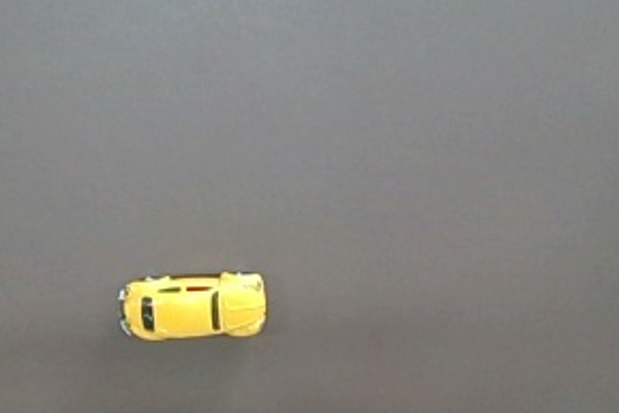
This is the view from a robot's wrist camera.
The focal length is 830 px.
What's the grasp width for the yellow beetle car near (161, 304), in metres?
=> about 0.044m
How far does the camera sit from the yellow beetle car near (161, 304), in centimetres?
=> about 60.4cm
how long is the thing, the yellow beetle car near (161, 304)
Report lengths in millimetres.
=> about 108mm
